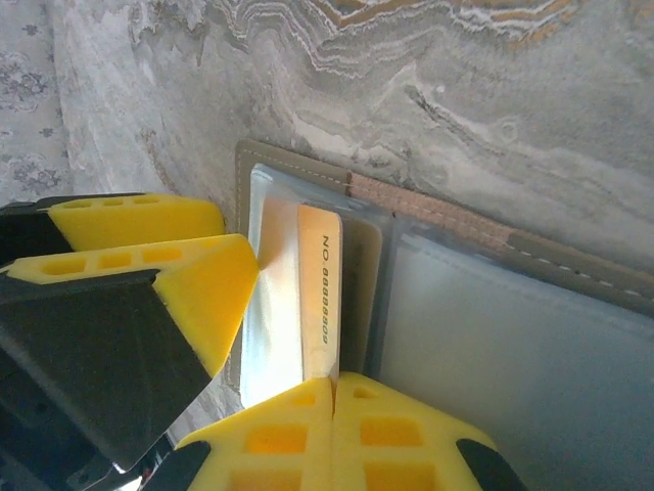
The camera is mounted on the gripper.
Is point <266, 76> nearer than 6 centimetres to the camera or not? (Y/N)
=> N
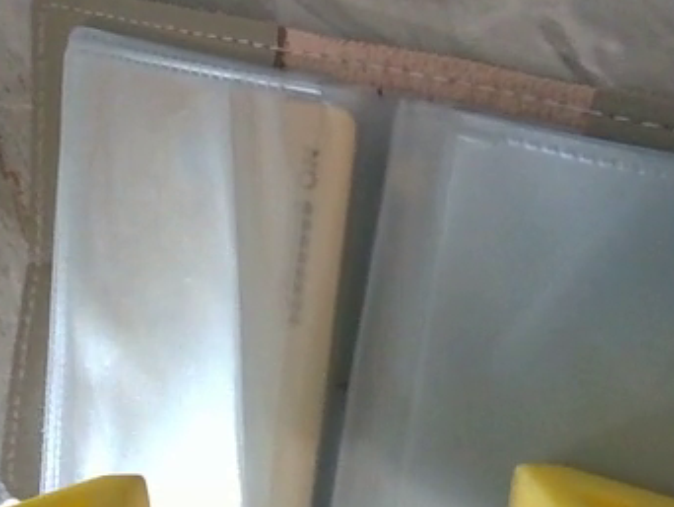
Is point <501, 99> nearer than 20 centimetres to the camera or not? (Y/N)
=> Y
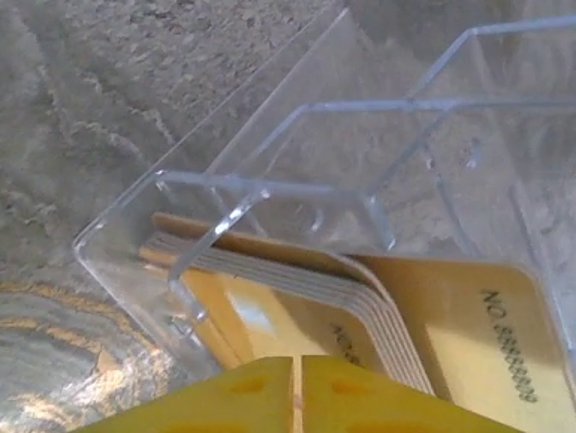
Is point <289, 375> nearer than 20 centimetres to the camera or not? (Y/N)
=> Y
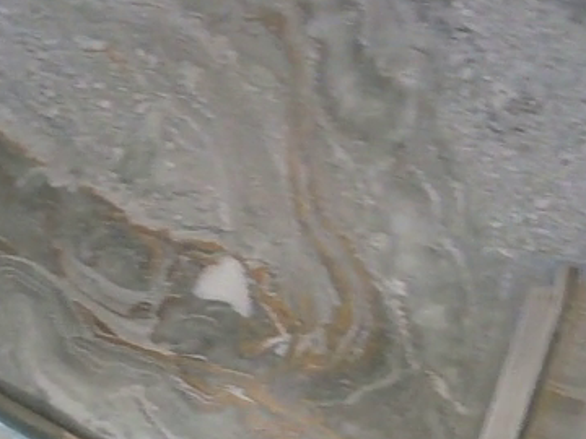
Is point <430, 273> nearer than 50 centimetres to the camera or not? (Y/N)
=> Y
